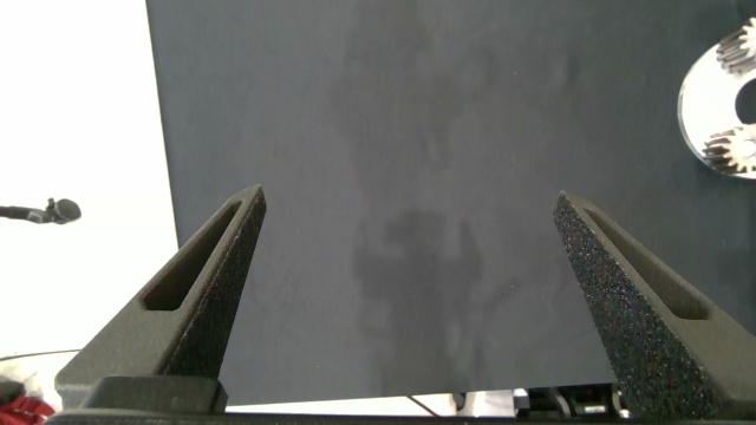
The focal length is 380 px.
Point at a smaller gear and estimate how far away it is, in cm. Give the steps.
Position in the image: (730, 146)
Edge pixels: (729, 130), (729, 172)
Size in pixels = 172 - 130 = 42 px
True size ≈ 3.9 cm
Distance = focal length · true size / size in pixels = 380 · 3.9 / 42 = 35.3 cm
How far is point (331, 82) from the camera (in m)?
0.410
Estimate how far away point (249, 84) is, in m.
0.419
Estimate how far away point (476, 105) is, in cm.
39.6
